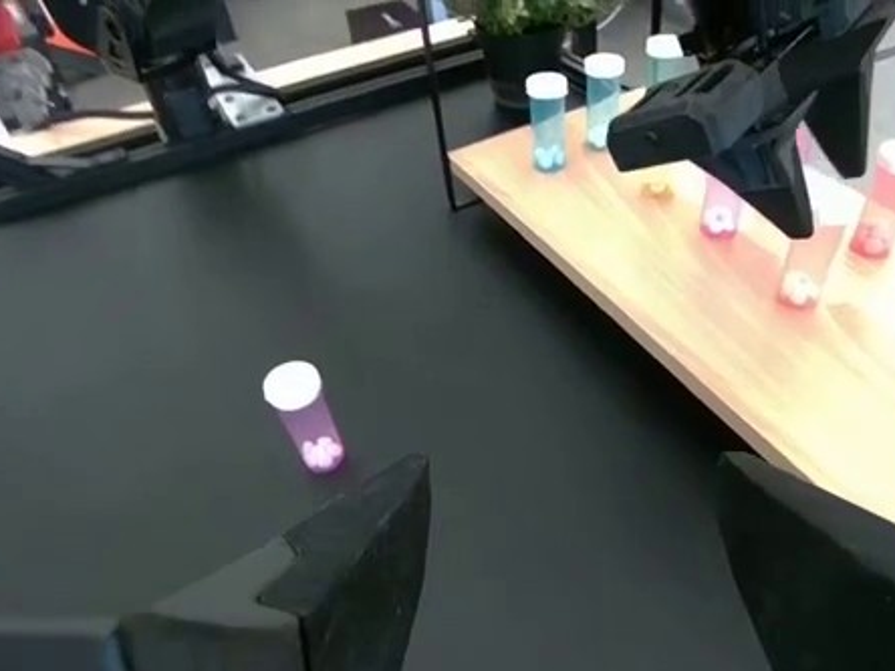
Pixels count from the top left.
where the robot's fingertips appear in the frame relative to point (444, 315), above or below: Below.
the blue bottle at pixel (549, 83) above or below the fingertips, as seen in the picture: Above.
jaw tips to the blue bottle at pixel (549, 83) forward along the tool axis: 37.3 centimeters.
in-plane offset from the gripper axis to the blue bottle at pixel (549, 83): Right: 1.5 centimeters, then up: 7.9 centimeters.
